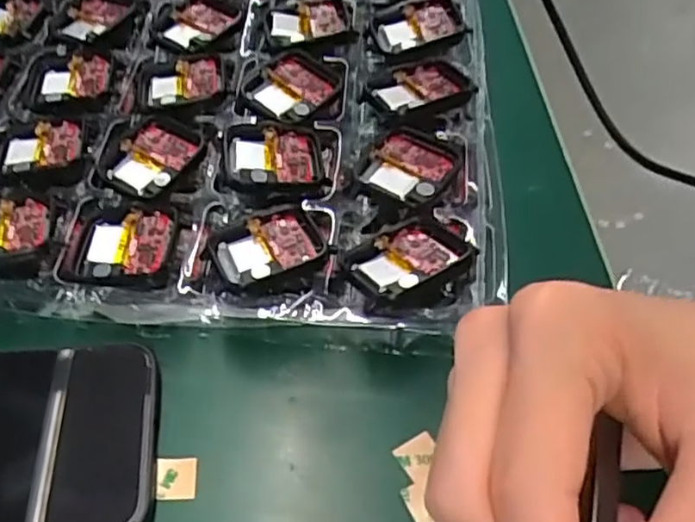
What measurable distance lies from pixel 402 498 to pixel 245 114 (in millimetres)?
185

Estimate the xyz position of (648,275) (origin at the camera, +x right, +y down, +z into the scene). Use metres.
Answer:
(0.491, 0.027, 1.188)

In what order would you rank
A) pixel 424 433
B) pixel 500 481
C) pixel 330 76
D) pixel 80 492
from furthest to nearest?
pixel 330 76 > pixel 424 433 > pixel 80 492 > pixel 500 481

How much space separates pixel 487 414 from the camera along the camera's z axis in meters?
0.184

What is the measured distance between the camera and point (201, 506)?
23.1 centimetres

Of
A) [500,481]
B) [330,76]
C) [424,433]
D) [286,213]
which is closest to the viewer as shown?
[500,481]

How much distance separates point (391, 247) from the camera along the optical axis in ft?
0.898

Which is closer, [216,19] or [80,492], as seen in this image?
[80,492]

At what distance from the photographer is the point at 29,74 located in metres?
0.347

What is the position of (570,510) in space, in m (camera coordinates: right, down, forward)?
(0.052, 0.058, 0.161)

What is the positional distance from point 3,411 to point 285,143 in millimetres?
161

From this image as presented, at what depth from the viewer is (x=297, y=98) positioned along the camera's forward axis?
0.326m

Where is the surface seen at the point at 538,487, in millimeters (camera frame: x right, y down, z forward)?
(45, 54, 163)

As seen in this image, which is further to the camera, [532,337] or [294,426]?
[294,426]

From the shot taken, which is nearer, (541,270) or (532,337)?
(532,337)

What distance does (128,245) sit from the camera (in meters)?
0.269

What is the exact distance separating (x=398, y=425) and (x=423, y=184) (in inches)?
3.94

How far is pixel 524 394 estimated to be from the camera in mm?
172

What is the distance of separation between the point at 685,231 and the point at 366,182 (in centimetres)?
110.6

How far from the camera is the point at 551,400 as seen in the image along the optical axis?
0.558ft

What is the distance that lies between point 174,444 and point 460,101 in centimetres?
19.3

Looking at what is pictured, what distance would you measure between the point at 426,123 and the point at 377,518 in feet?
0.573

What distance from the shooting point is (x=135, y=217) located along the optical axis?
10.87 inches
